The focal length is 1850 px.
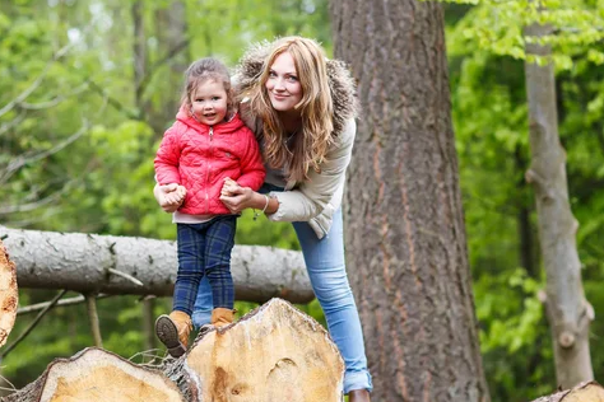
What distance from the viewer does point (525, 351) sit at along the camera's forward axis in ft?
90.3

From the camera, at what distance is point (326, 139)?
730 cm

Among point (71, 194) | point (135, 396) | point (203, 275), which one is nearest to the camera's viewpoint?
point (135, 396)

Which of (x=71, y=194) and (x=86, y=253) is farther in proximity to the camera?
(x=71, y=194)

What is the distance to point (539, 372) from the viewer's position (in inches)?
1001

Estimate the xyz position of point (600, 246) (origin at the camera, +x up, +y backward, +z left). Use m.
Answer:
(-0.71, -29.24, -4.72)

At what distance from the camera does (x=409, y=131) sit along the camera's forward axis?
1195 cm

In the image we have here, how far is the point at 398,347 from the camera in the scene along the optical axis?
11.7m

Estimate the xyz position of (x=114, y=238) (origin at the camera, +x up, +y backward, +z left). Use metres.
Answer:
(-0.24, -11.80, 1.20)

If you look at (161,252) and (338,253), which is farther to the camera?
(161,252)

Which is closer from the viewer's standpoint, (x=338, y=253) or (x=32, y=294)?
(x=338, y=253)

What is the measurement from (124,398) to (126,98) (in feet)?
93.3

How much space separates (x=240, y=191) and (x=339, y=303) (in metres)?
1.07

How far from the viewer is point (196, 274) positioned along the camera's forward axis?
7.66m

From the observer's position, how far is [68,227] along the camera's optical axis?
88.5 ft

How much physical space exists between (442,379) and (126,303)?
19015 mm

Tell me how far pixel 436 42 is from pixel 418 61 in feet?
0.98

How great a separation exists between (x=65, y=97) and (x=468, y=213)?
21.9 feet

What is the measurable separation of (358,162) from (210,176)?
473 centimetres

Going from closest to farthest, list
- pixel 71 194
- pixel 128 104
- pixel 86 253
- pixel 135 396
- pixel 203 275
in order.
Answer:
pixel 135 396 → pixel 203 275 → pixel 86 253 → pixel 71 194 → pixel 128 104

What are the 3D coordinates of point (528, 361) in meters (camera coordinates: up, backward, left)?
(-2.39, -27.47, -3.35)

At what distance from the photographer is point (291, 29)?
78.6ft

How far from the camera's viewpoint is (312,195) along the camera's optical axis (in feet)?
25.2
